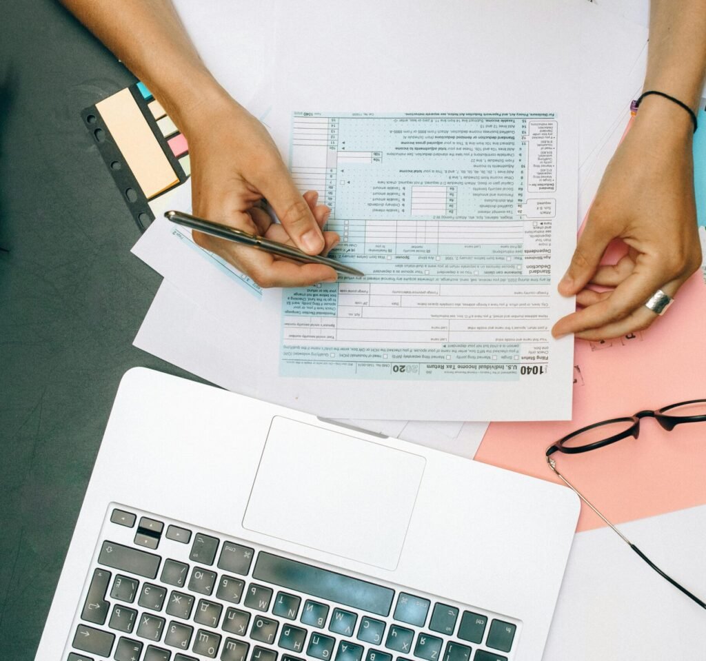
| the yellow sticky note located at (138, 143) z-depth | 681 millimetres. |
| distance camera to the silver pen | 599 millimetres. |
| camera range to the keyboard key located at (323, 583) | 640 millimetres. |
